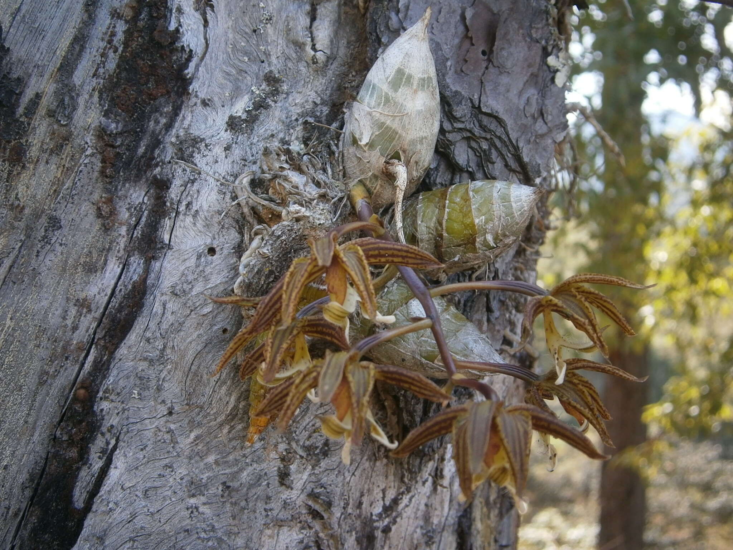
(1) So how far is the dried papery sheath seen at (394, 116) from the brown striped petal seen at (600, 281)? Reply in plain English.
Solution: The distance is about 3.3 inches.
(2) What's the range from the camera to the spot at pixel (219, 155)? Reply in plain English.
Solution: 12.4 inches or so.
(3) If you stretched a string from the spot at pixel (301, 53) straight to the curved orchid stem seen at (422, 298), how long would it be? Reply in plain English.
Solution: My estimate is 4.6 inches.
(4) How far away from the viewer does the brown striped petal seen at (600, 281) sit? Reply in plain English.
Solution: 11.0 inches from the camera.
(5) Say the depth of the spot at pixel (301, 53). Reply in plain English.
Solution: It's about 13.0 inches away.
